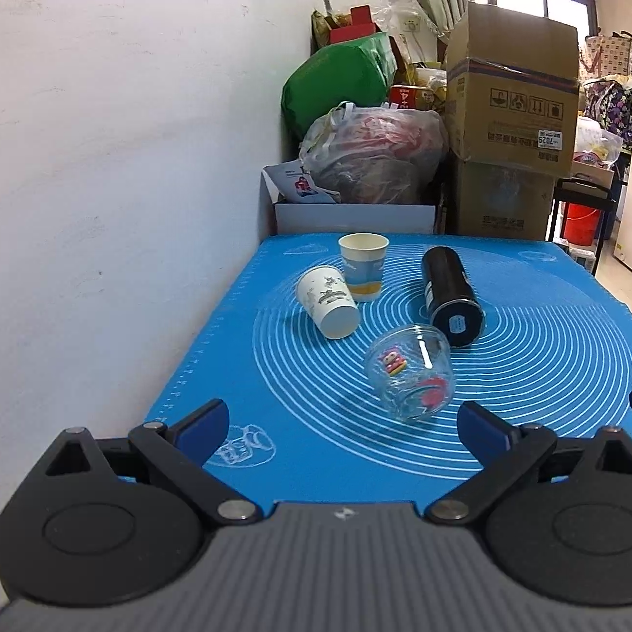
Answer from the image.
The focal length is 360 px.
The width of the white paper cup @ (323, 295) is 6 centimeters.
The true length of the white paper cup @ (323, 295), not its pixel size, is 10 centimeters.
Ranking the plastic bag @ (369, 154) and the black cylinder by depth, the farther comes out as the plastic bag.
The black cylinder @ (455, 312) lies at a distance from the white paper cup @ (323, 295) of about 15 centimeters.
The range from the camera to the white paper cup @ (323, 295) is 43 centimeters.
